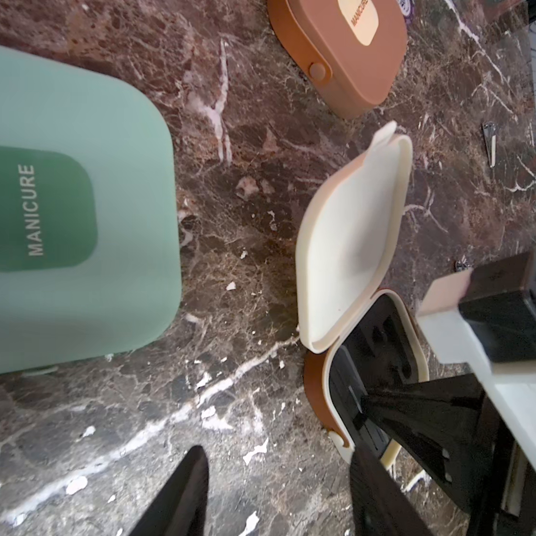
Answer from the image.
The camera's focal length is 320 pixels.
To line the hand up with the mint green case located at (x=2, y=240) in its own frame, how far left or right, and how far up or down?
0.093m left; 0.050m up.
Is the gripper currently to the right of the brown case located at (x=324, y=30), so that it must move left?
No.
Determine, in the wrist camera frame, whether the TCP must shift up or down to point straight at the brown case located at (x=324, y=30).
Up.
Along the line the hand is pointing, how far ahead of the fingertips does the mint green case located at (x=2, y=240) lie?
About 0.041m.
